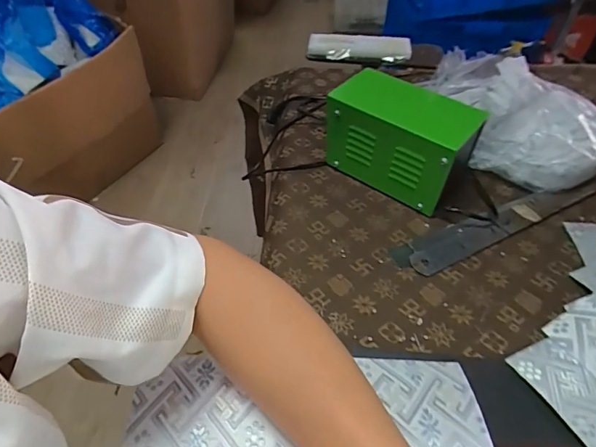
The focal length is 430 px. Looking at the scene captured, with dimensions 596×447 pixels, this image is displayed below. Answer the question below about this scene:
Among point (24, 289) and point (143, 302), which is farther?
point (143, 302)

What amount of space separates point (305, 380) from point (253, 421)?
3.56 inches

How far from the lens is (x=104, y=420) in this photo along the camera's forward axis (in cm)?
104.9

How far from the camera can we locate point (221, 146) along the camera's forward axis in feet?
5.88

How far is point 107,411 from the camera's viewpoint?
1.06m

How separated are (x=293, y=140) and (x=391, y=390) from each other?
1.229 ft

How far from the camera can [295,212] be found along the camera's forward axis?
50.9 centimetres

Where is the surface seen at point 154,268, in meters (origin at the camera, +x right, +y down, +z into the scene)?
(-0.093, 0.029, 0.272)

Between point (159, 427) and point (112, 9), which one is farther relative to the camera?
point (112, 9)

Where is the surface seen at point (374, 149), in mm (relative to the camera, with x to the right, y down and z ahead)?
(90, -86, 504)

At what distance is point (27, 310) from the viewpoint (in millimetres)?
212

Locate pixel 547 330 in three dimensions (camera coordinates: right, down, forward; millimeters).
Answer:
(230, 99, 403)

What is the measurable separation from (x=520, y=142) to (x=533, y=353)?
0.879 feet

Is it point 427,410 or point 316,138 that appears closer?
point 427,410

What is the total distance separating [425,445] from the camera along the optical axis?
30.9 centimetres

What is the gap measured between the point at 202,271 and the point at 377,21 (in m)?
2.64

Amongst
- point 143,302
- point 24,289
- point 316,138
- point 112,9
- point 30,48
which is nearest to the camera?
point 24,289

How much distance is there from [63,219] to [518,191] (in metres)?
0.51

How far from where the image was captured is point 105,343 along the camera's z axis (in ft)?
0.79

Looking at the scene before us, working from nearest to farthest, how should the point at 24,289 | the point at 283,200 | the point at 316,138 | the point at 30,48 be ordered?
the point at 24,289 → the point at 283,200 → the point at 316,138 → the point at 30,48

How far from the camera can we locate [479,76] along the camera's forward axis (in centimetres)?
61.9

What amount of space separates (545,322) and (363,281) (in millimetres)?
173

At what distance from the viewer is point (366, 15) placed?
2.47 meters
